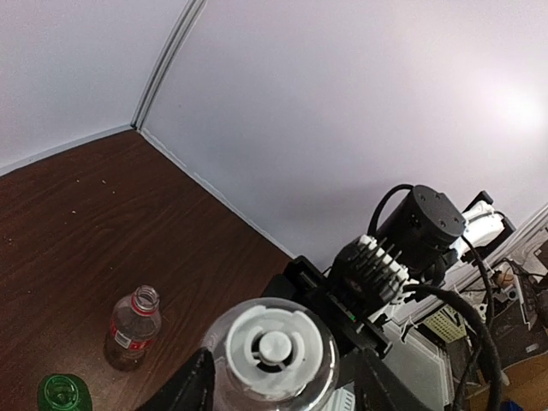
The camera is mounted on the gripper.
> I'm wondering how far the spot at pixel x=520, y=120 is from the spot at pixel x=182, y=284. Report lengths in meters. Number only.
0.807
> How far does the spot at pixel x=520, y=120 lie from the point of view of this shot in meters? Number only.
0.485
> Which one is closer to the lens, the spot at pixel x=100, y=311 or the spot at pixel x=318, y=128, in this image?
spot at pixel x=100, y=311
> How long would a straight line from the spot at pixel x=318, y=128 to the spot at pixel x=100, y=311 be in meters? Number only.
0.574
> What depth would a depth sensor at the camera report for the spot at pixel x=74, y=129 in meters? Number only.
0.539
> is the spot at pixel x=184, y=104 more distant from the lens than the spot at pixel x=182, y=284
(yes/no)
Yes
